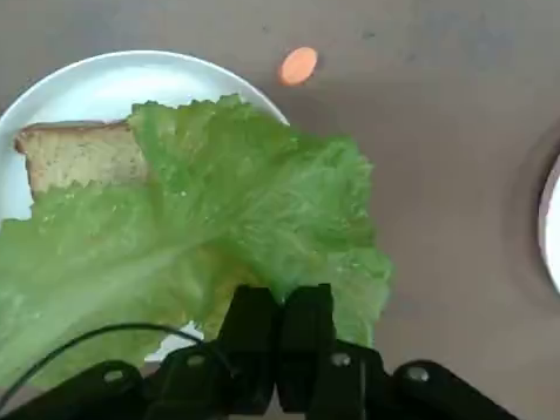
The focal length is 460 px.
The small orange crumb @ (299, 66) and the green lettuce leaf @ (163, 257) sit about 160 millimetres from each other.
Tip to tip, the small orange crumb @ (299, 66) measures about 28 millimetres.
To fit around the small orange crumb @ (299, 66), the fingers should spread 18 millimetres.
